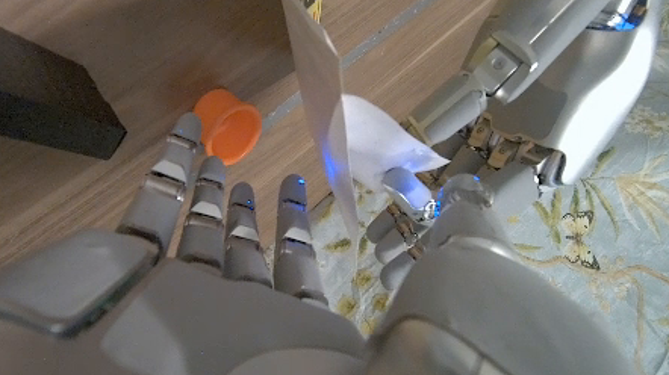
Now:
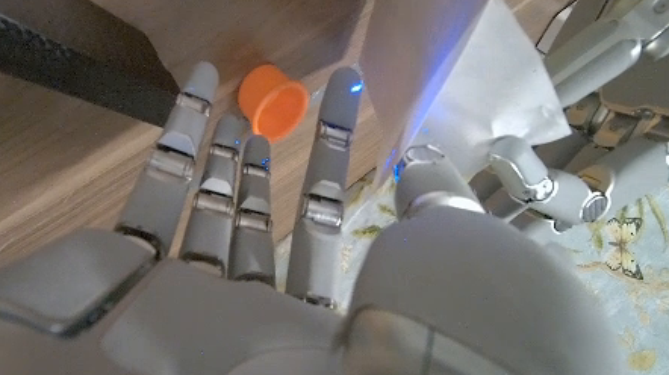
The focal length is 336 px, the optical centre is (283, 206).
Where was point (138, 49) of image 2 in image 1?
[74, 82]
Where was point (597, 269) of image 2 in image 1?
[557, 263]
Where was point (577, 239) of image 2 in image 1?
[537, 236]
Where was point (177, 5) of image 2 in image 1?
[117, 36]
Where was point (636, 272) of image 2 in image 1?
[593, 263]
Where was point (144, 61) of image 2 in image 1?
[80, 94]
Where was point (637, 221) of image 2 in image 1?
[589, 214]
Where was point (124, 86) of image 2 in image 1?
[55, 121]
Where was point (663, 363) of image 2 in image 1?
[626, 348]
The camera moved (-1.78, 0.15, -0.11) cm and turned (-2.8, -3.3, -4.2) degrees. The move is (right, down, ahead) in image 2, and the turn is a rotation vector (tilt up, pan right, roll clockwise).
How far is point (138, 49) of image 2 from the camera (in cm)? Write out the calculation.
Match in image 1: (74, 82)
Lens distortion: small, but non-square pixels can throw off triangulation
Estimated depth ≈ 19.1 cm
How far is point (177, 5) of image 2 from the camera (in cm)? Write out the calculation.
Match in image 1: (117, 36)
Lens distortion: small, but non-square pixels can throw off triangulation
Estimated depth ≈ 21.8 cm
